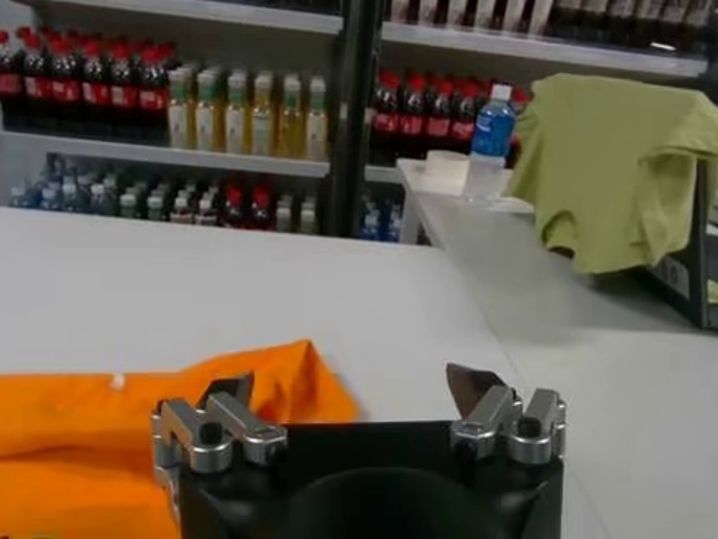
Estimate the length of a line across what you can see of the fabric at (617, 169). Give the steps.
Real size ≈ 20.5 cm
Edge pixels: (601, 271), (631, 81)
Apparent size = √((631 - 601)² + (271 - 81)²) = 192 px
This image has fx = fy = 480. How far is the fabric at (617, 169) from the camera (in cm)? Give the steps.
Depth = focal length · real size / apparent size = 480 · 20.5 / 192 = 51.2 cm
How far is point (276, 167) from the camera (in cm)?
128.8
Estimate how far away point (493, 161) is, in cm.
83.2
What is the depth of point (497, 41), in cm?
118.9
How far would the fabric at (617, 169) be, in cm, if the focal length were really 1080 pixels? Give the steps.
Depth = focal length · real size / apparent size = 1080 · 20.5 / 192 = 115.3 cm
